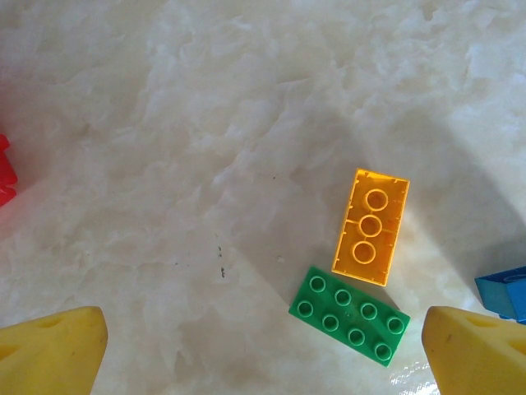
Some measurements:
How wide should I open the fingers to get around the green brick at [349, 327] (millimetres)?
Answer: Something like 31 millimetres.
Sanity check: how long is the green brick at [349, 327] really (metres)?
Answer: Somewhere around 0.063 metres.
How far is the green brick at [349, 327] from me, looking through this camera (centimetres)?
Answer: Close to 18.5 centimetres.
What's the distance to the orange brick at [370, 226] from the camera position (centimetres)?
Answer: About 19.4 centimetres from the camera.
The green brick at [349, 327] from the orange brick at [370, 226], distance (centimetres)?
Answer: That's roughly 6.0 centimetres.
